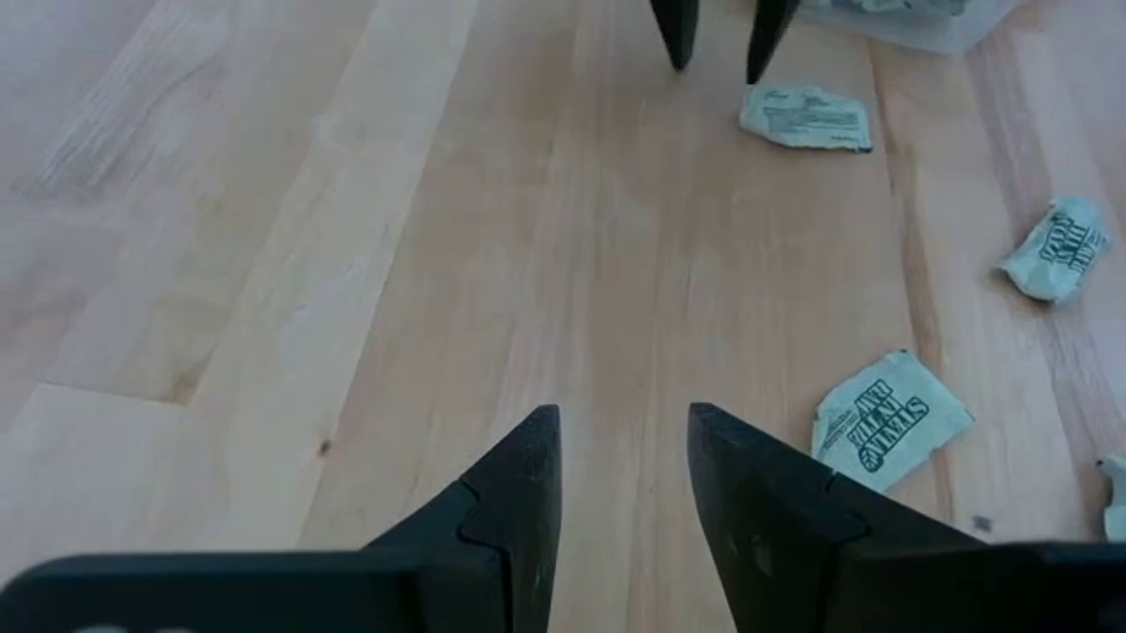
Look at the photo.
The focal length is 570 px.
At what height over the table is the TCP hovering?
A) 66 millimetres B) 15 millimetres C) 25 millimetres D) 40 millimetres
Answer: A
